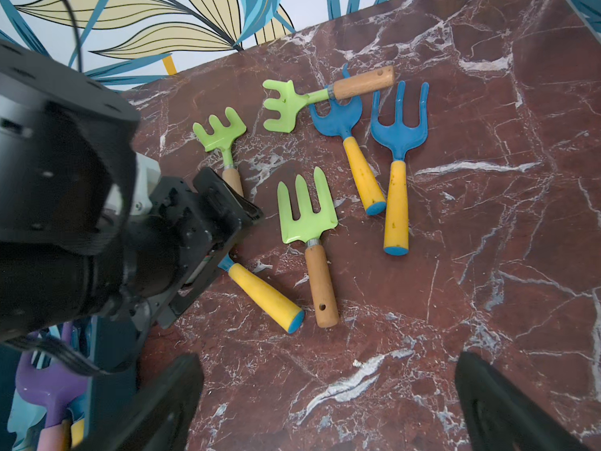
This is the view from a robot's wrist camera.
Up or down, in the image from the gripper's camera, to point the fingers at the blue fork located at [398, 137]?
up
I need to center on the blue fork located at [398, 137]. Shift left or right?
right
